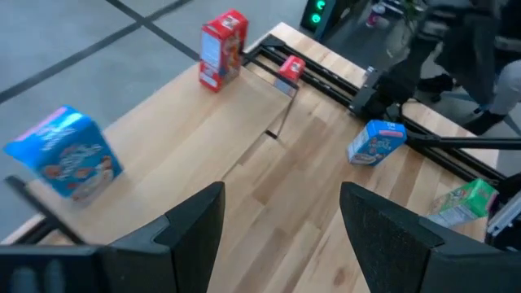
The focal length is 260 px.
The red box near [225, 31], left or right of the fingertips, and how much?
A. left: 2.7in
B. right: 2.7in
A
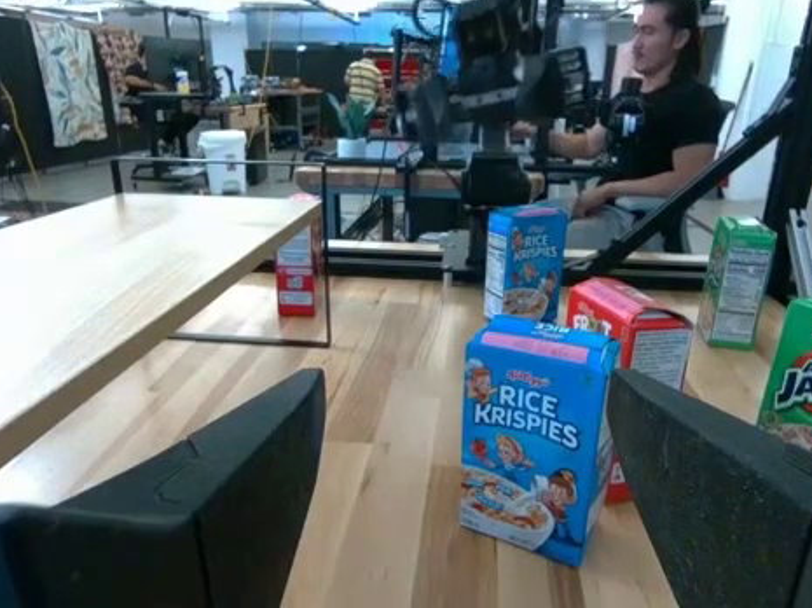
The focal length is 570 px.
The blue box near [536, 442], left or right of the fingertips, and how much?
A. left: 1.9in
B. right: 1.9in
B
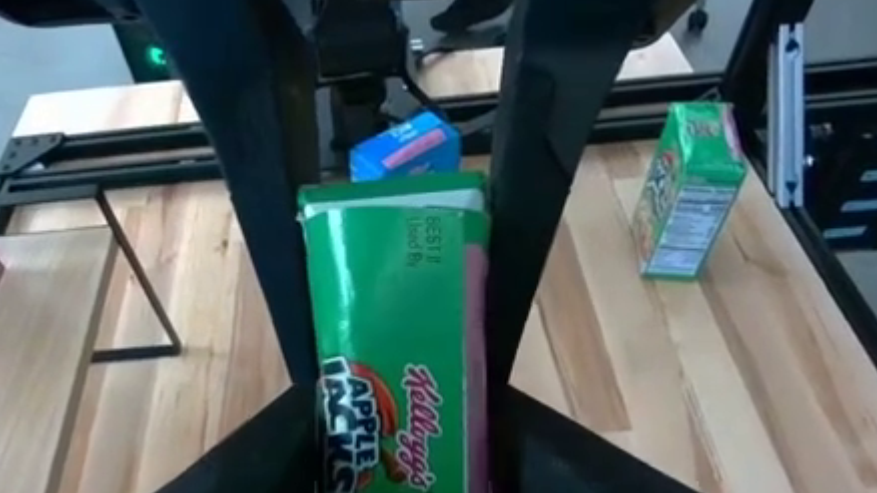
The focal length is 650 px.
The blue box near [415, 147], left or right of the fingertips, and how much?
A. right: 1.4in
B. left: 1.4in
A
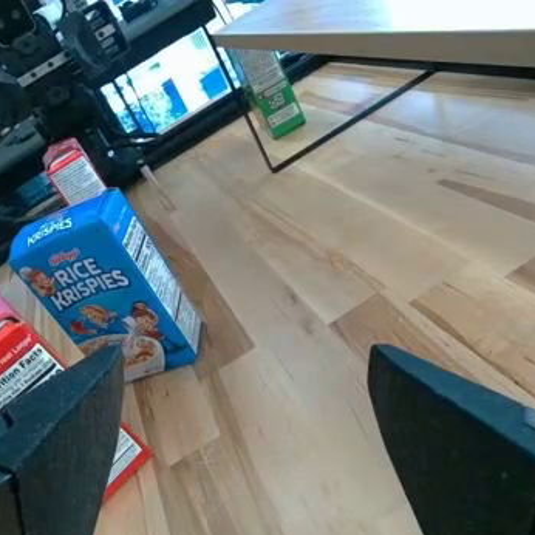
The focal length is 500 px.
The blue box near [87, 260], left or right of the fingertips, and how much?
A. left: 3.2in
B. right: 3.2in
A
